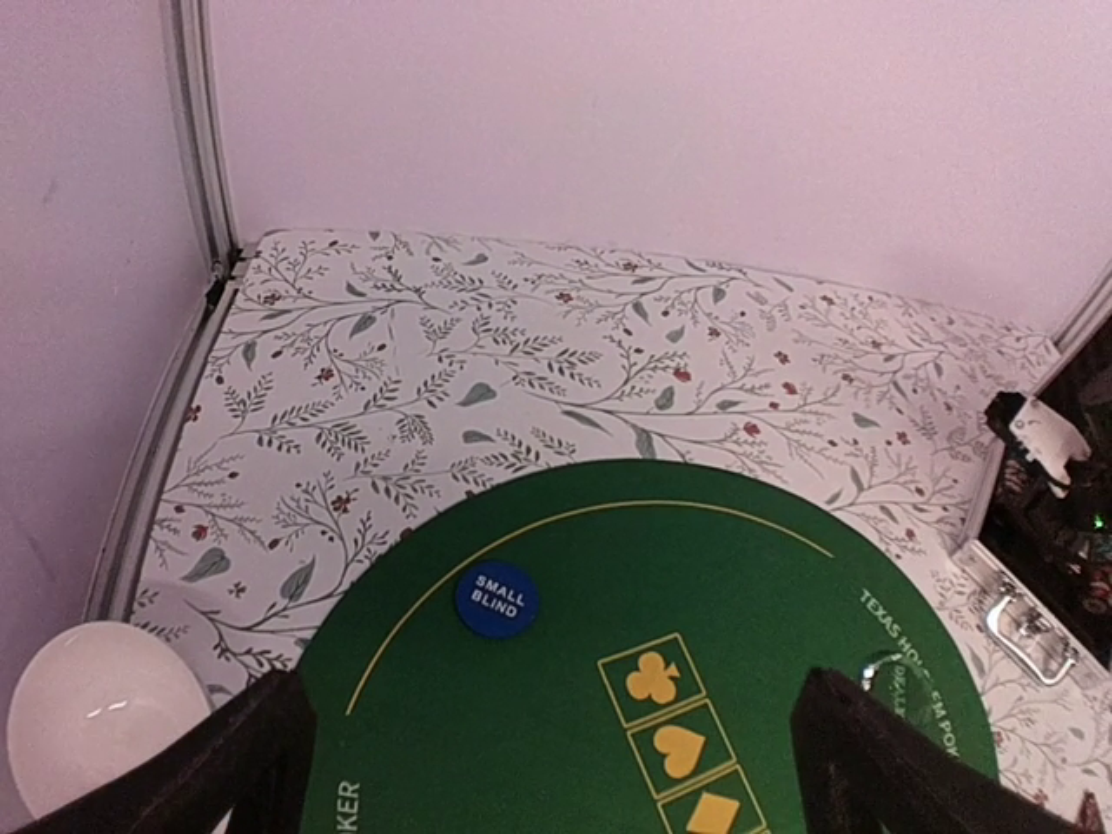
the blue chip near (496, 591) grasp width (centimeters) = 5
Distance (the blue chip near (496, 591), the white bowl near (106, 695)) (centimeters) = 23
nearer the camera, the blue chip near (496, 591) or the white bowl near (106, 695) = white bowl
